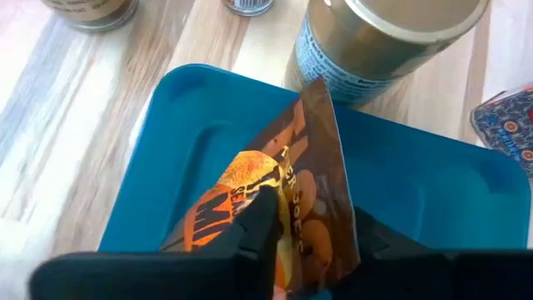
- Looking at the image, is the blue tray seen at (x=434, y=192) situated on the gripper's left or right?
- Confirmed: right.
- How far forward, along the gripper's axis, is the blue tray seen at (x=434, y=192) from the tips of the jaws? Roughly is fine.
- Roughly 77 mm.
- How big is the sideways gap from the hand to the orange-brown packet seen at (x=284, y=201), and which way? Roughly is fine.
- About 5 mm left, I think.
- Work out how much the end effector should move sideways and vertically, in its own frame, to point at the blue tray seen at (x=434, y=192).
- Move 109 mm right and 38 mm down.
